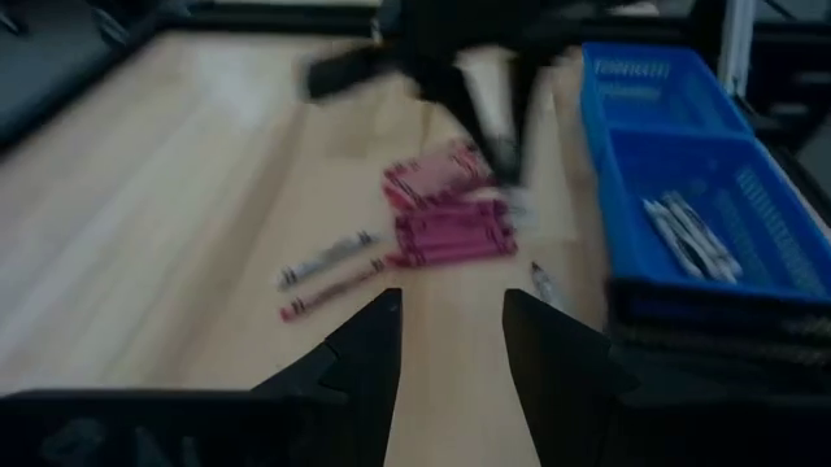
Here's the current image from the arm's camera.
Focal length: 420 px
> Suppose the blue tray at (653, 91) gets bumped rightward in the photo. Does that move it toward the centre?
no
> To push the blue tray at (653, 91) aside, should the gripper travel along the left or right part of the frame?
right
